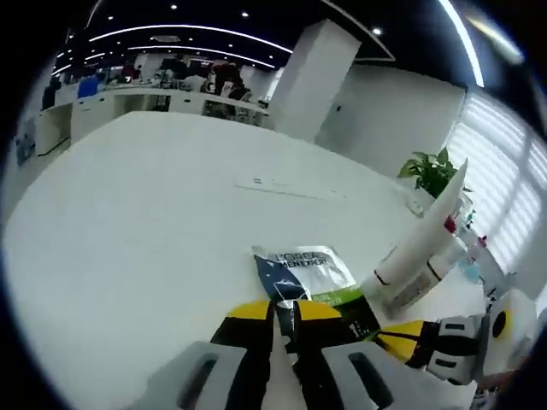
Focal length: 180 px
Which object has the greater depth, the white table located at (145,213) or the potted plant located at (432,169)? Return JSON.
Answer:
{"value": "potted plant"}
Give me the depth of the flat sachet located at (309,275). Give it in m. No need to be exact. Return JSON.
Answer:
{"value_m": 0.17}
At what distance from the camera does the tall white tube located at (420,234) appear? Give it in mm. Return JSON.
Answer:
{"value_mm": 134}
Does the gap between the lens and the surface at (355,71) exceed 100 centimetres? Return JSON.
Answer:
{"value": true}
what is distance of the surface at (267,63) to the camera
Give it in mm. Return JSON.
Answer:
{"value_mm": 3533}
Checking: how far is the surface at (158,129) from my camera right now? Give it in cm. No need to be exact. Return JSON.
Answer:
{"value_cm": 36}
